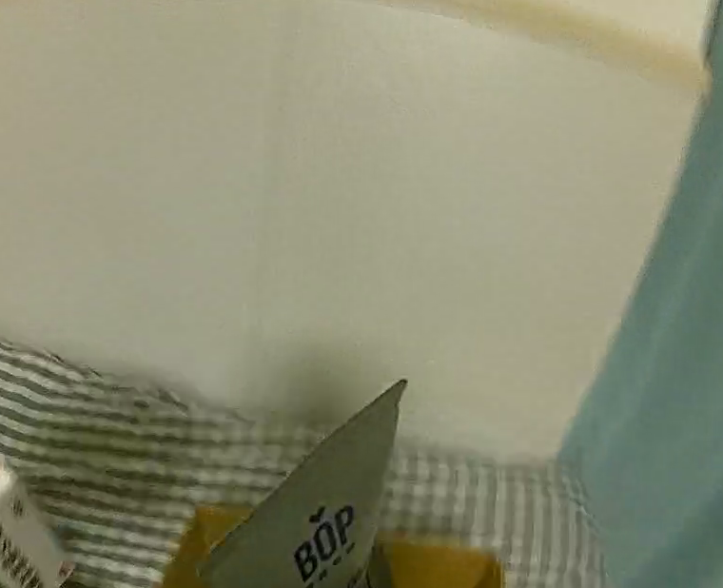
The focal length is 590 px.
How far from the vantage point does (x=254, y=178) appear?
1.607 ft

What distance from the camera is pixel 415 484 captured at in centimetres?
52.8

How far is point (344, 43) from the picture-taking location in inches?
16.97

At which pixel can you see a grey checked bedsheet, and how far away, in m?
[131, 436], 0.533 m

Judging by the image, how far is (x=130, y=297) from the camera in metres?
0.55

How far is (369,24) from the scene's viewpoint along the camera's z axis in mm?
423

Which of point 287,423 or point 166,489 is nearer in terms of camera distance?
point 166,489

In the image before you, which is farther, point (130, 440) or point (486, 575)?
point (130, 440)

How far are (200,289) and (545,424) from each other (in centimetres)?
36.7

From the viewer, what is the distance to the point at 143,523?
47.7cm

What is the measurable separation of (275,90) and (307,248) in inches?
5.55

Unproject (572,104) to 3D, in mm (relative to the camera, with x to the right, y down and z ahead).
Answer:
(167, -156, 435)

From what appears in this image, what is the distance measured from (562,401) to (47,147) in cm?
55.0

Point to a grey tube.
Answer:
(322, 559)

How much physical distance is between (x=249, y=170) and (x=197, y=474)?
0.913ft

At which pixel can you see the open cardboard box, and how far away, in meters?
(453, 587), 0.390 meters

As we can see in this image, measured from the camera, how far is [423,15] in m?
0.42

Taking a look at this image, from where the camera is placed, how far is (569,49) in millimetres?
416

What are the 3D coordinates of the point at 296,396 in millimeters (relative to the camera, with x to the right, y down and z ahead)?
(-65, 102, 585)

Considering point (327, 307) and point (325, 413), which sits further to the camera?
point (325, 413)
